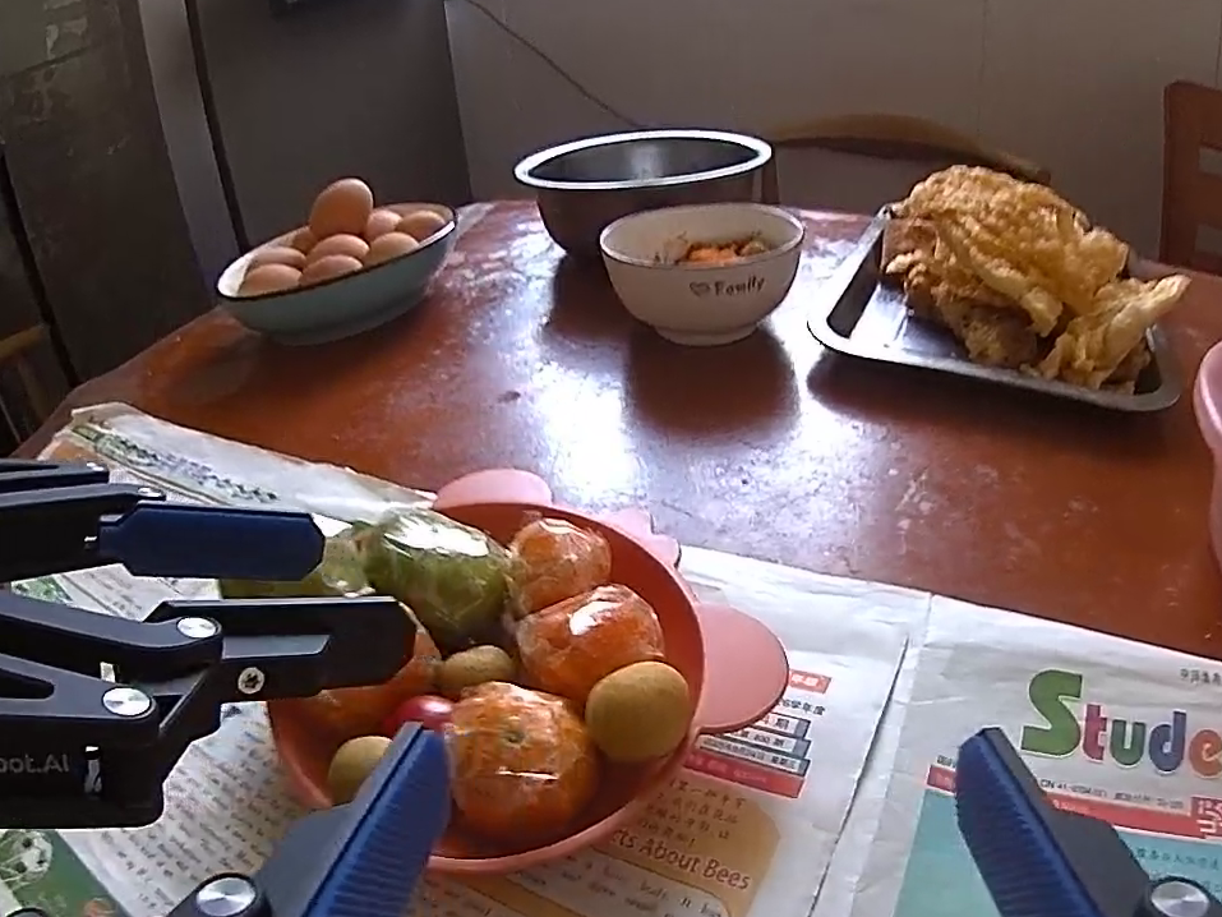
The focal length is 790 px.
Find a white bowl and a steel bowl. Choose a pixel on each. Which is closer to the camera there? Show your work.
White bowl: at (692, 303), depth ≈ 39.8 cm
Steel bowl: at (656, 159), depth ≈ 60.0 cm
Compare the depths: 39.8 < 60.0
Closer: white bowl
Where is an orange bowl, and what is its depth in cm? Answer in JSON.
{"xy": [309, 746], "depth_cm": 21.2}
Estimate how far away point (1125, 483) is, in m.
0.322
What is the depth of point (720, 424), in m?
0.372
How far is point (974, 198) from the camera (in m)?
0.396
